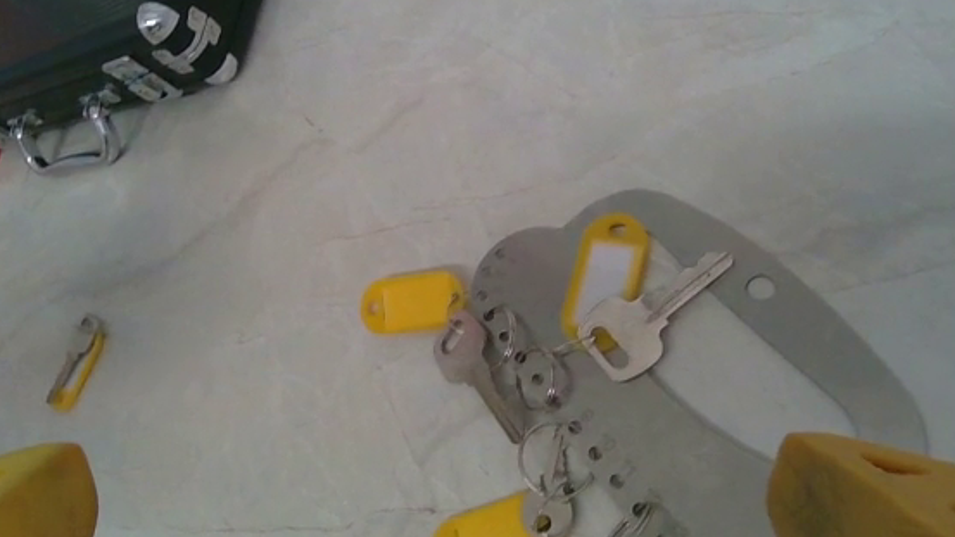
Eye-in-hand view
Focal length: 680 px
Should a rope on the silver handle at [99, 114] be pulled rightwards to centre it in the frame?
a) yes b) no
a
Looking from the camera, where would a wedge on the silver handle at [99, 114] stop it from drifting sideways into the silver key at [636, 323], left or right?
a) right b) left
a
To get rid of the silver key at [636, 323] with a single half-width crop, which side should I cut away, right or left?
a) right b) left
a
